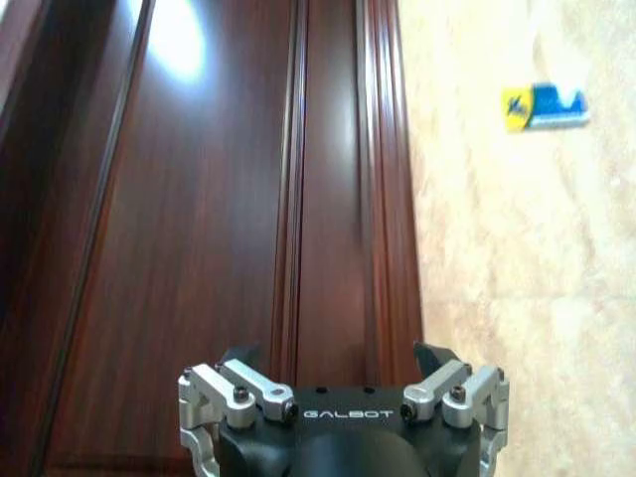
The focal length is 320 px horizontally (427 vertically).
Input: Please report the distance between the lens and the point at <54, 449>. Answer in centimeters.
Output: The depth is 50.8 cm.
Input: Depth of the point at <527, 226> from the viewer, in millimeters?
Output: 399 mm, roughly.
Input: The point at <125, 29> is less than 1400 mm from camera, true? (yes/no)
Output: Yes.
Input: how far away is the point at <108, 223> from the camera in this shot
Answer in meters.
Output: It's 0.599 m away.
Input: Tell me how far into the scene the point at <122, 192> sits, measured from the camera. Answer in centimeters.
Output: Somewhere near 61.0 cm.
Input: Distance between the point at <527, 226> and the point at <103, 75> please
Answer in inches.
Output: I get 33.1 in.
